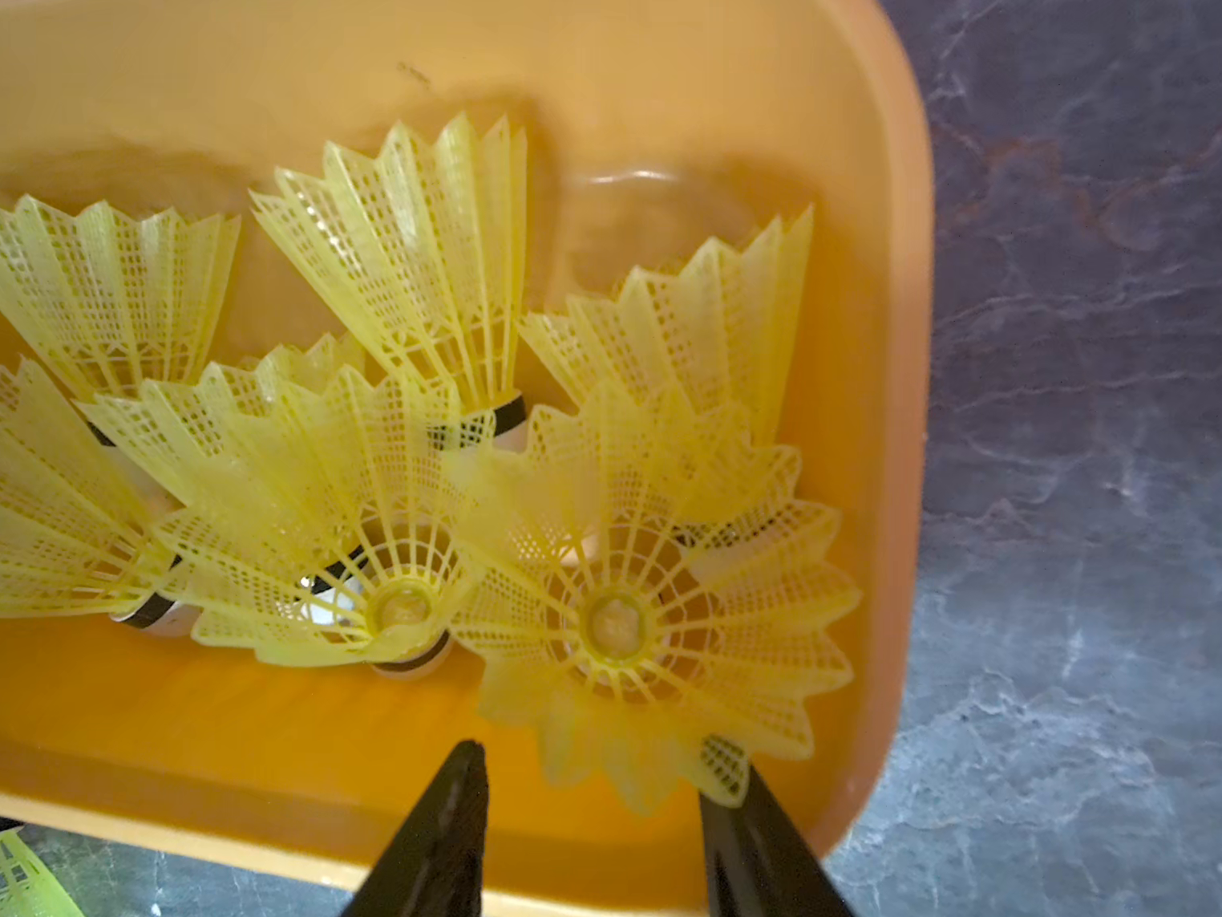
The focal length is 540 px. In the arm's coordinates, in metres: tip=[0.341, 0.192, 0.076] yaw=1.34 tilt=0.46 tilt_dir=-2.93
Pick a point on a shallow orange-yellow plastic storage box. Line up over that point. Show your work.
Shallow orange-yellow plastic storage box: pixel (906, 329)
Going straight down, the gripper lands at: (640, 640)
Gap right in the picture: about 0.048 m
Gap up in the picture: about 0.071 m
Picture right, in the arm's axes = (cos(yaw), sin(yaw)) = (cos(1.34), sin(1.34)) = (0.229, 0.973)
Picture up, in the arm's axes = (-sin(yaw), cos(yaw)) = (-0.973, 0.229)
Move = gap right * picture right + gap up * picture up = 0.048 * (0.229, 0.973) + 0.071 * (-0.973, 0.229) = (-0.058, 0.063) m
Target = tip + move = (0.341, 0.192) + (-0.058, 0.063) = (0.283, 0.255) m
Length of the move = sqrt((-0.058)^2 + 0.063^2) = 0.086 m
Lined up before moving (within 0.02 m)? 0.086 >= 0.02, so no
